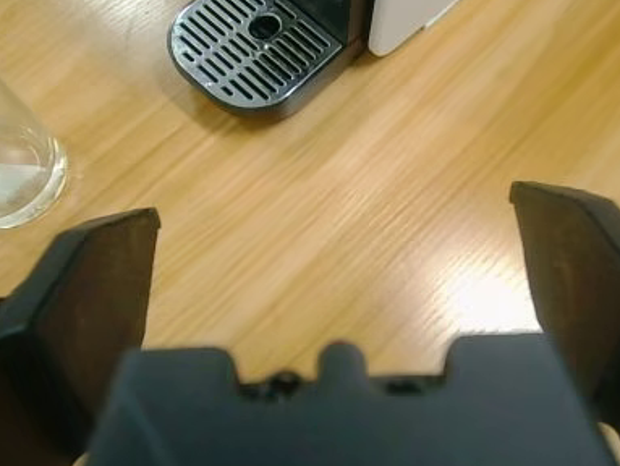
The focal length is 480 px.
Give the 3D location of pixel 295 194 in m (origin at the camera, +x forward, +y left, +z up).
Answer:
(0.274, 0.008, 0.022)

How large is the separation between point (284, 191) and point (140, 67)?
4.71 inches

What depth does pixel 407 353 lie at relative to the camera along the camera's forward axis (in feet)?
0.809

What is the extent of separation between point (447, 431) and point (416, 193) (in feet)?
0.778

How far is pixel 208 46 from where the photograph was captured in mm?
276

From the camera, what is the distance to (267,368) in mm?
244

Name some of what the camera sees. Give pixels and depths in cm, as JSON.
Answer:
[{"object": "drip tray", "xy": [254, 38], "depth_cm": 27.8}]

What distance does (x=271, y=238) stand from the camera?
10.46 inches

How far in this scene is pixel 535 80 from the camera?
0.302 metres

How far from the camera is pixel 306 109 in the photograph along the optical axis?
0.958 feet

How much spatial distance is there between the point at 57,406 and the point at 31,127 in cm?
20.0

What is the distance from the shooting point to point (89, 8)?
1.022 ft

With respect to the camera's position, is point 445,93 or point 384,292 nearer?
point 384,292

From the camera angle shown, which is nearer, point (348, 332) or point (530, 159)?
point (348, 332)

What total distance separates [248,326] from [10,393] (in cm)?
17.7

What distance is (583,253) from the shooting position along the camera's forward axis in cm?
9.0

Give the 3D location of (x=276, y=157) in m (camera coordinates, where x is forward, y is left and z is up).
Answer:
(0.281, 0.020, 0.044)

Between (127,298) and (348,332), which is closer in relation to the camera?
(127,298)
